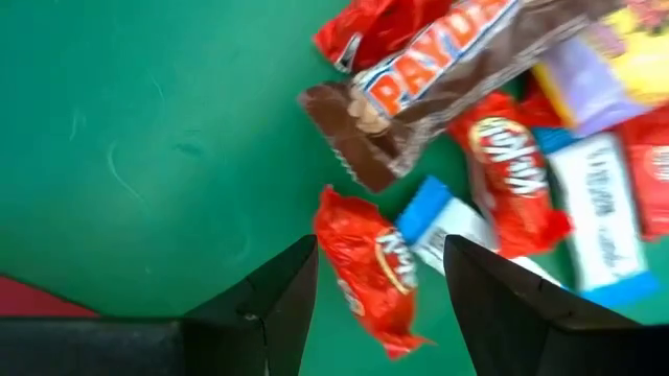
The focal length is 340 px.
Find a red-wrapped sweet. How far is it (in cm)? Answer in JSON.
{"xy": [365, 260], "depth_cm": 13.5}
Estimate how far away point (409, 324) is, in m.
0.15
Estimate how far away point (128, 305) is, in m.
0.15
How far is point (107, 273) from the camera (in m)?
0.14
